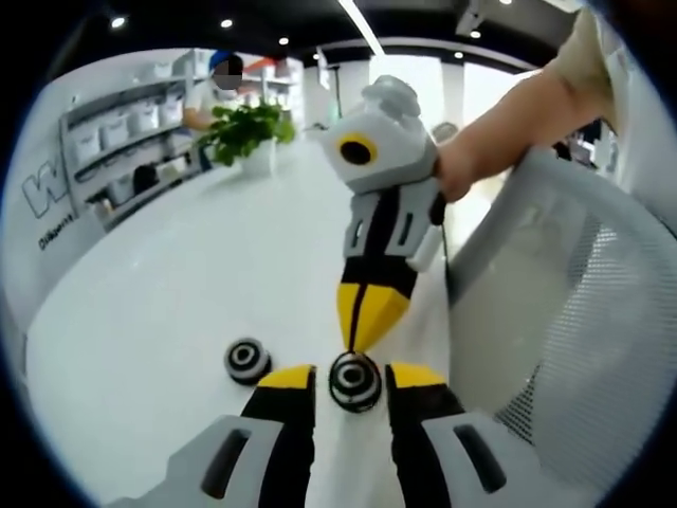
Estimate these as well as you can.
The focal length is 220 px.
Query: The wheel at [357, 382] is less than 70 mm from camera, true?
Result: no
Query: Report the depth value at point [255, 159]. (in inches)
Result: The depth is 27.6 in.
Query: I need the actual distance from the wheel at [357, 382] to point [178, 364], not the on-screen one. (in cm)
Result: My estimate is 18.7 cm.
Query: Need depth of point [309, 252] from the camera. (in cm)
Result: That's 32.1 cm.
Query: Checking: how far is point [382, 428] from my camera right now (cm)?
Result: The camera is 13.3 cm from point [382, 428].
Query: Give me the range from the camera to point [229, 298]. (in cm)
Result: Roughly 25.0 cm from the viewpoint.
